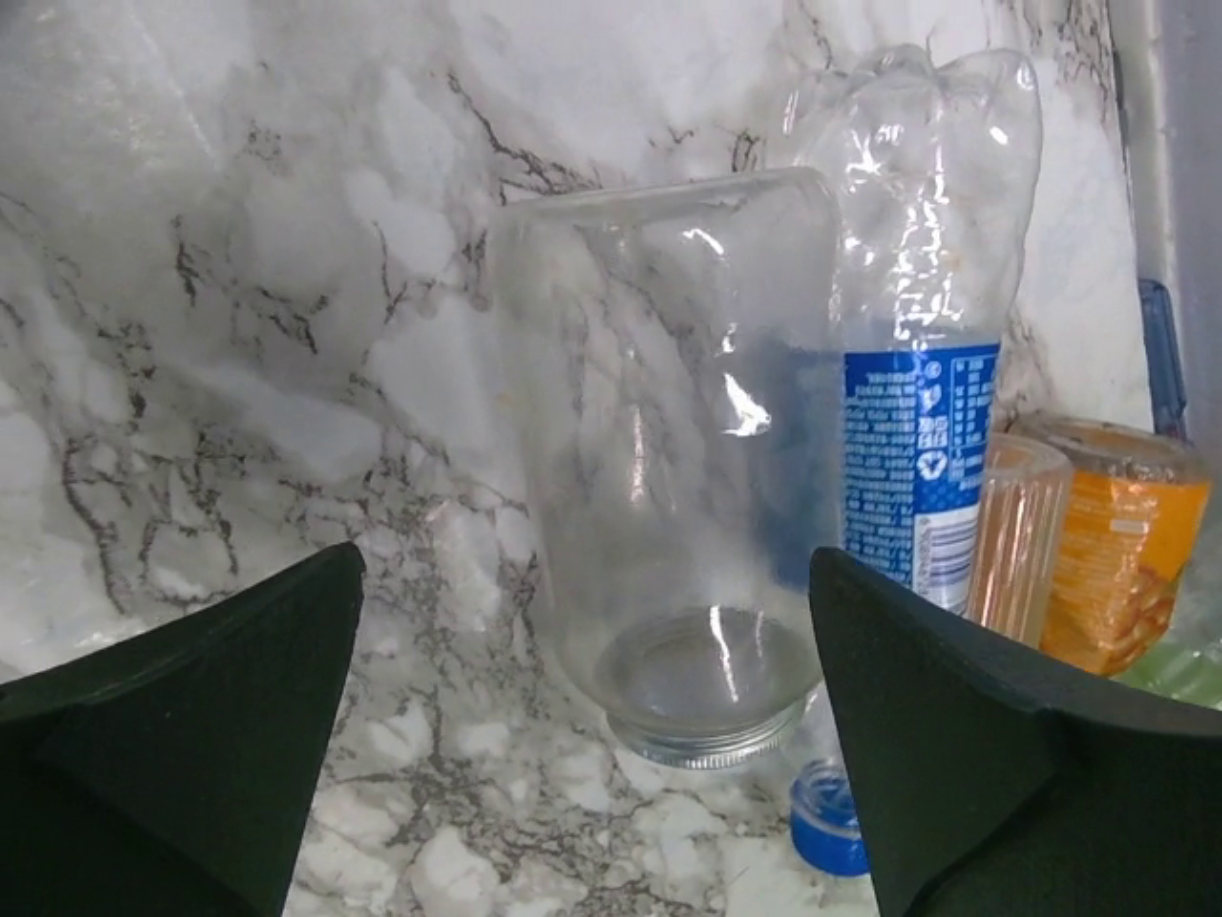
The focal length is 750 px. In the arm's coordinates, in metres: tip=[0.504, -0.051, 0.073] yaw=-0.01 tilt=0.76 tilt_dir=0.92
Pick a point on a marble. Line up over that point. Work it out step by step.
Marble: pixel (252, 190)
Spot straight below the gripper: (490, 490)
Offset right in the picture ≈ -0.047 m
Offset up in the picture ≈ 0.072 m
Picture right, in the arm's axes = (cos(yaw), sin(yaw)) = (cos(-0.01), sin(-0.01)) = (1.000, -0.010)
Picture up, in the arm's axes = (-sin(yaw), cos(yaw)) = (0.010, 1.000)
Move = offset right × picture right + offset up × picture up = -0.047 × (1.000, -0.010) + 0.072 × (0.010, 1.000) = (-0.046, 0.072) m
Goal = tip + move = (0.504, -0.051) + (-0.046, 0.072) = (0.458, 0.021) m
Distance to move = √((-0.046)² + 0.072²) = 0.085 m
Lined up before the move (within 0.02 m)? 0.085 ≥ 0.02, so no
